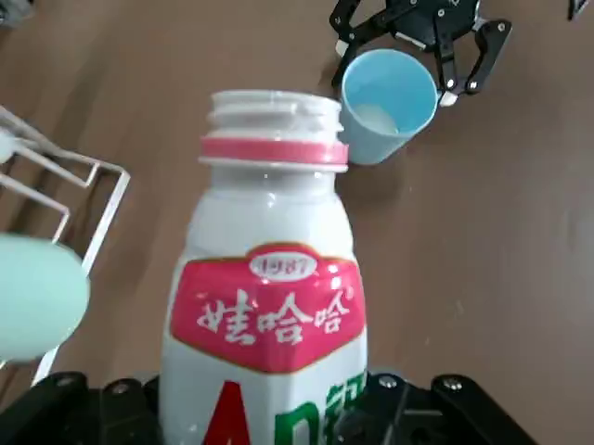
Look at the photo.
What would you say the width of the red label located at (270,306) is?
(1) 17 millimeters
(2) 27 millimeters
2
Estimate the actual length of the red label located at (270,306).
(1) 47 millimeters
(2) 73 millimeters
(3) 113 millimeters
1
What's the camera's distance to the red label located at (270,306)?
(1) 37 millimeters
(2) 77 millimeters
2
